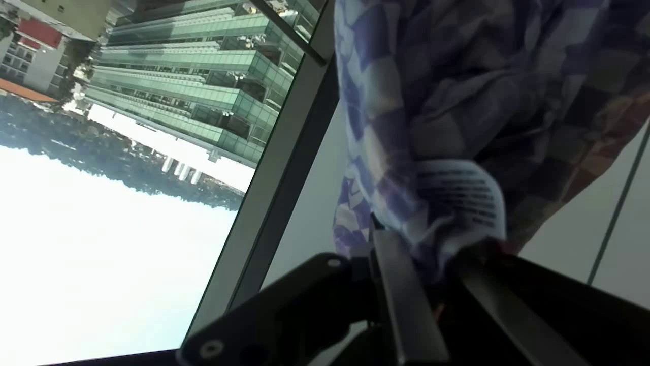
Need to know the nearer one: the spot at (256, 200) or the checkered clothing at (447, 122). the checkered clothing at (447, 122)
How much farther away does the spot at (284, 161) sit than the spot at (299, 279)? approximately 5.0 feet
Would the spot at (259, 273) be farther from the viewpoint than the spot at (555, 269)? yes
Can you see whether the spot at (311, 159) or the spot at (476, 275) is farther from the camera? the spot at (311, 159)
